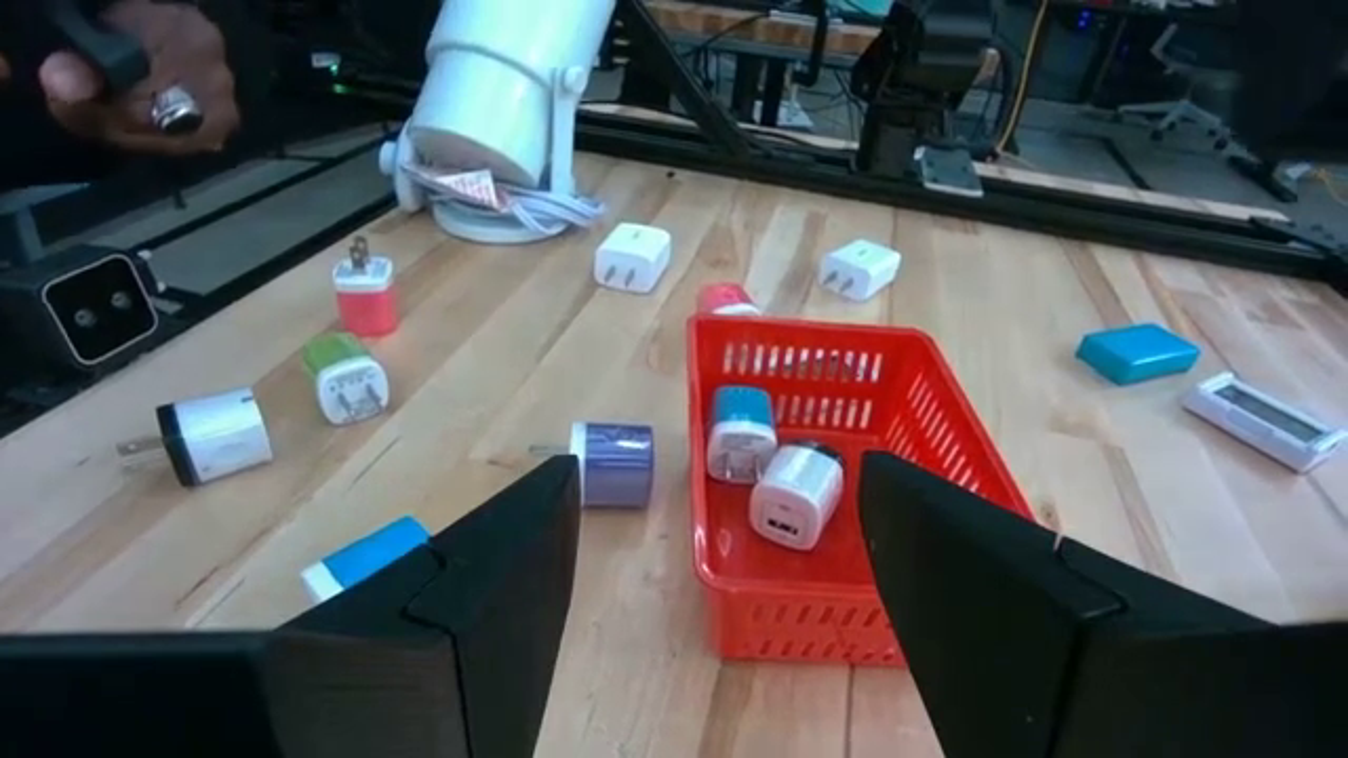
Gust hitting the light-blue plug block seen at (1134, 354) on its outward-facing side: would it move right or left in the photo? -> left
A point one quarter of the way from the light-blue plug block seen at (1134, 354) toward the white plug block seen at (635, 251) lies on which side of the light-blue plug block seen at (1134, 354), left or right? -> left
